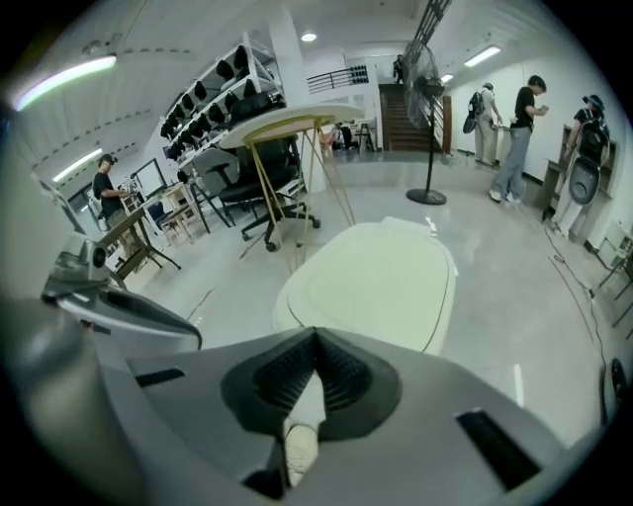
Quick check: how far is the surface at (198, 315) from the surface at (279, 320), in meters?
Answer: Roughly 0.859 meters in a straight line.
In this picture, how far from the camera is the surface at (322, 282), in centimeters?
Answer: Roughly 20.5 centimeters.
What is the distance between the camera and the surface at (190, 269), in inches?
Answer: 41.8 inches.
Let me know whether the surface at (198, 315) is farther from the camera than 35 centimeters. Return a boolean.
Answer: true
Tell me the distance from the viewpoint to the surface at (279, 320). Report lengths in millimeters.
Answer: I'd say 177 millimeters.
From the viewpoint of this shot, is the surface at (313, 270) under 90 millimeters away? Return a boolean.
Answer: false
